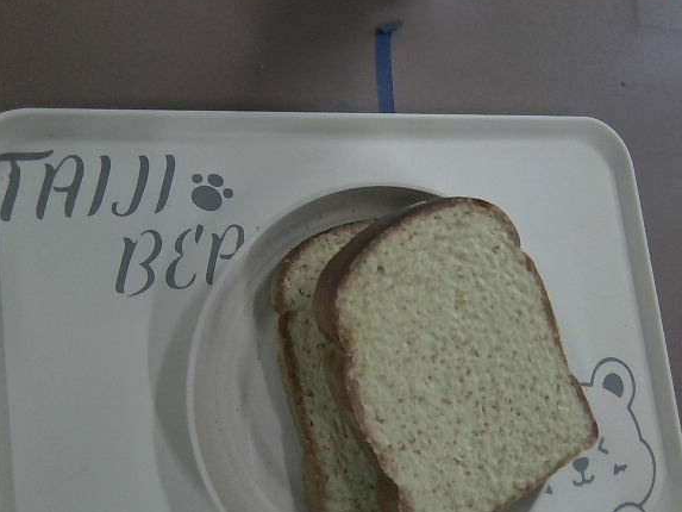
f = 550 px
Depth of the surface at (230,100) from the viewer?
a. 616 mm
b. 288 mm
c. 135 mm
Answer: b
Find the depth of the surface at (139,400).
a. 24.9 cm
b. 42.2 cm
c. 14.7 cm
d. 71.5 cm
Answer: a
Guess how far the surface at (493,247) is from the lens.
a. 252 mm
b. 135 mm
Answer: a
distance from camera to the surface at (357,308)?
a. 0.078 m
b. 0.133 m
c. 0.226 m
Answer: c
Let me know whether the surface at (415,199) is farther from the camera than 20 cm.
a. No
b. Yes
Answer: b
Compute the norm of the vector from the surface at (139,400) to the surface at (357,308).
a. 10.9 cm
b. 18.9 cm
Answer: a
